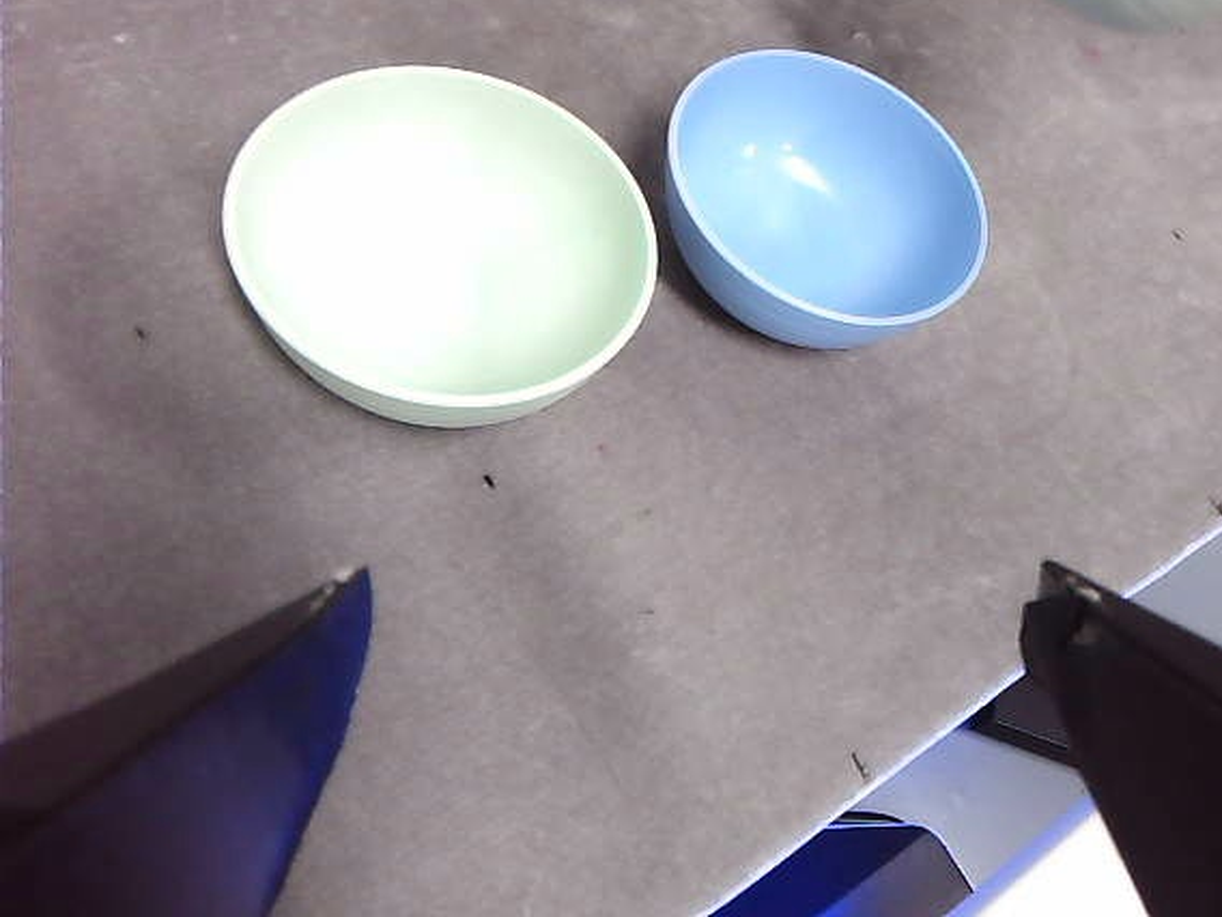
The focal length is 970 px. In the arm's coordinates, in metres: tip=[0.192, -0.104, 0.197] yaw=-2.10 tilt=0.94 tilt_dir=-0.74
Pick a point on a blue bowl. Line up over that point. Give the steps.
Blue bowl: pixel (825, 205)
Where the gripper would land: (527, 825)
Gap right in the image ≈ 0.111 m
Gap up in the image ≈ 0.266 m
Image right, in the arm's axes = (cos(yaw), sin(yaw)) = (cos(-2.10), sin(-2.10)) = (-0.505, -0.863)
Image up, in the arm's axes = (-sin(yaw), cos(yaw)) = (0.863, -0.505)
Move = gap right × image right + gap up × image up = 0.111 × (-0.505, -0.863) + 0.266 × (0.863, -0.505) = (0.174, -0.230) m
Target = tip + move = (0.192, -0.104) + (0.174, -0.230) = (0.366, -0.334) m
Distance to move = √(0.174² + (-0.230)²) = 0.288 m
Lined up before the move (within 0.02 m)? 0.288 ≥ 0.02, so no
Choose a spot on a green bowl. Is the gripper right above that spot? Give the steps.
Green bowl: pixel (442, 240)
Where the gripper would land: (527, 825)
Gap right in the image ≈ -0.053 m
Gap up in the image ≈ 0.208 m
Image right, in the arm's axes = (cos(yaw), sin(yaw)) = (cos(-2.10), sin(-2.10)) = (-0.505, -0.863)
Image up, in the arm's axes = (-sin(yaw), cos(yaw)) = (0.863, -0.505)
Move = gap right × image right + gap up × image up = -0.053 × (-0.505, -0.863) + 0.208 × (0.863, -0.505) = (0.206, -0.059) m
Target = tip + move = (0.192, -0.104) + (0.206, -0.059) = (0.398, -0.163) m
Distance to move = √(0.206² + (-0.059)²) = 0.214 m
Lined up (within 0.02 m)? 0.214 ≥ 0.02, so no
